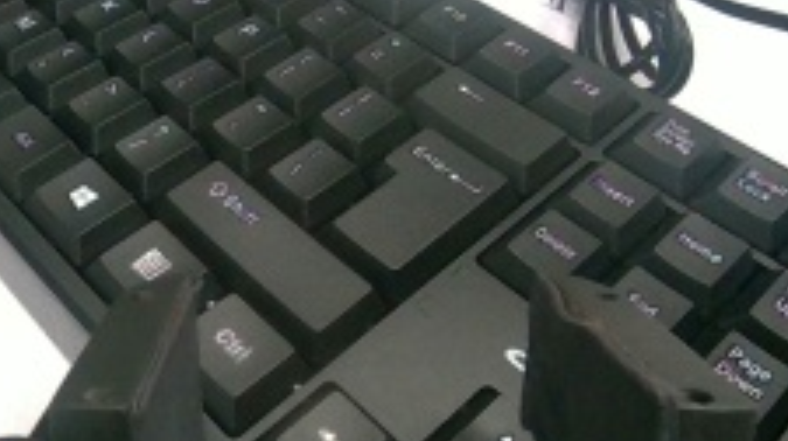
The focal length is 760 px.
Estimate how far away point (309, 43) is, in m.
0.182
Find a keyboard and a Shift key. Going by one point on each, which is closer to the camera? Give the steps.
Keyboard: pixel (211, 99), depth ~ 16.9 cm
Shift key: pixel (309, 295), depth ~ 13.7 cm
Comparison: 13.7 < 16.9
Closer: Shift key
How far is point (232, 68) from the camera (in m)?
0.178
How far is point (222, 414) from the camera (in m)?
0.127
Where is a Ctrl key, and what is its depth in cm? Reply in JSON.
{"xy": [250, 358], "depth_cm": 13.0}
